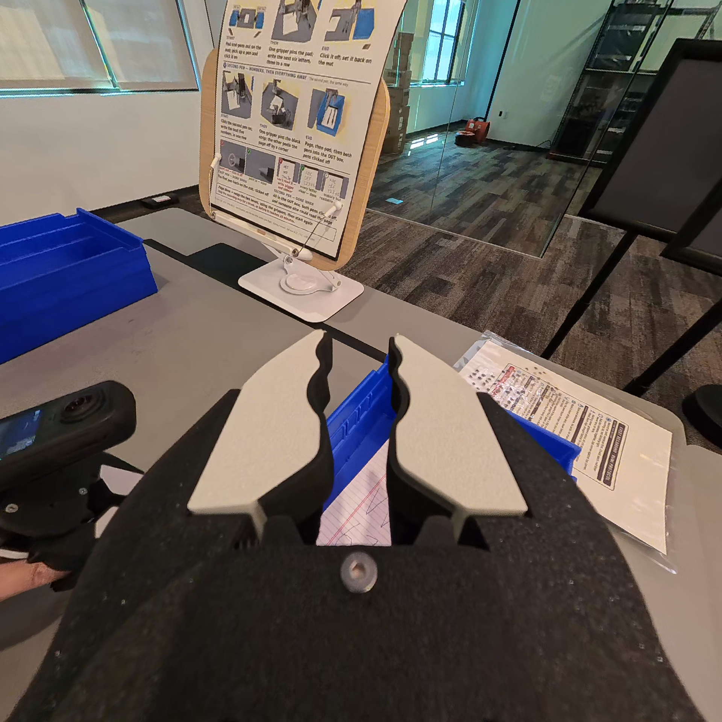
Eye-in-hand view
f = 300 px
> Calculate the distance from the white stand at (320, 301) to the lined notepad page at (361, 504).
Approximately 15.2 inches.
> How far are the surface at (194, 20) and the blue bin at (360, 414) from each other?
That's roughly 150.7 inches.
> what depth is the lined notepad page at (361, 504) at
Somewhere near 13.1 inches.
> So how far away from us is the blue bin at (360, 414) in this picture?
Roughly 13.4 inches from the viewpoint.
> How far apart are the surface at (267, 277) and the surface at (626, 532) in real space, point to point?
Best guess: 26.7 inches.
> Please identify which of the white stand at (320, 301) and the surface at (626, 532) is nearest the camera.
The nearer one is the surface at (626, 532).
> Tell me how far it is between the surface at (418, 302) and the surface at (69, 555).
The distance is about 72.6 inches.
